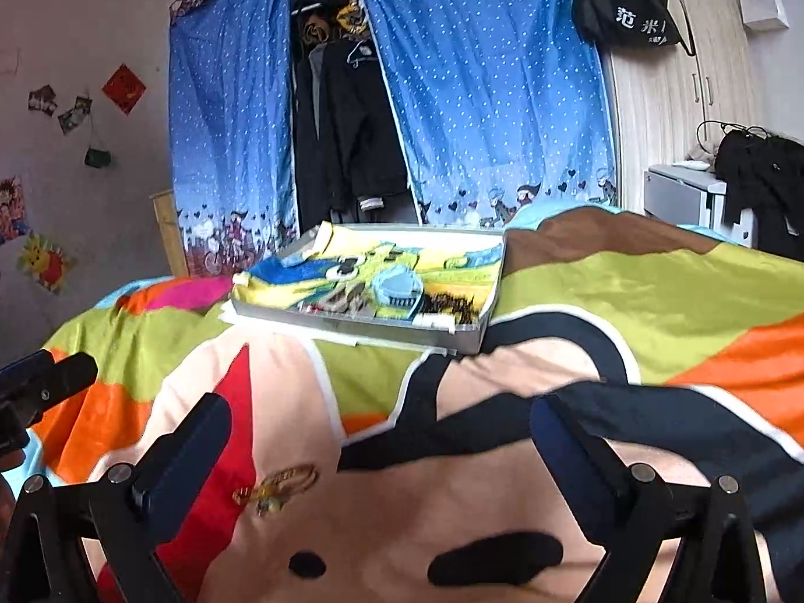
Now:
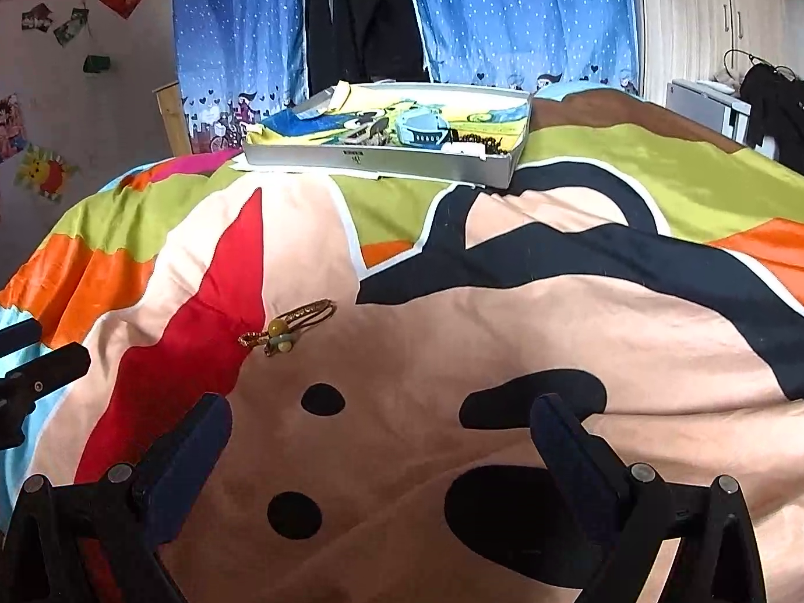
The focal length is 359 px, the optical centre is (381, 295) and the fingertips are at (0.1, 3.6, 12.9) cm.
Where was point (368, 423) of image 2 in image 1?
[347, 583]
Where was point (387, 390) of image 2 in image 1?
[365, 551]
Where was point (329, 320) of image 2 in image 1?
[313, 486]
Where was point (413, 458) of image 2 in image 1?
out of view
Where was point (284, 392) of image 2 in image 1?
[274, 554]
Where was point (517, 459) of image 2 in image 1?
out of view
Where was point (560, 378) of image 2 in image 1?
[521, 538]
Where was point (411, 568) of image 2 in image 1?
out of view
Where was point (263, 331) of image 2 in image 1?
[255, 488]
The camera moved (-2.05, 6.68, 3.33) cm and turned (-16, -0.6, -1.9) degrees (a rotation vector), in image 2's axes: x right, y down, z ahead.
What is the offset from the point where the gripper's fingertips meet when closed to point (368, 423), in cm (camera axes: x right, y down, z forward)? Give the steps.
Match in image 1: (347, 583)
Lens distortion: too large to triangulate
Estimated depth ≈ 21.8 cm
Right of the camera ≈ -0.8 cm
Down from the camera ≈ 8.1 cm
Offset = (right, down, depth) - fingertips = (-0.8, 8.1, 21.8) - (0.1, 3.6, 12.9) = (-0.9, 4.5, 8.9) cm
Is that point where the fingertips would close? no
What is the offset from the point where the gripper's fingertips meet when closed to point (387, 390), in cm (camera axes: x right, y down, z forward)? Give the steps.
Match in image 1: (365, 551)
Lens distortion: too large to triangulate
Estimated depth ≈ 25.7 cm
Right of the camera ≈ 0.5 cm
Down from the camera ≈ 7.0 cm
Offset = (right, down, depth) - fingertips = (0.5, 7.0, 25.7) - (0.1, 3.6, 12.9) = (0.4, 3.4, 12.8) cm
Is that point where the fingertips would close? no
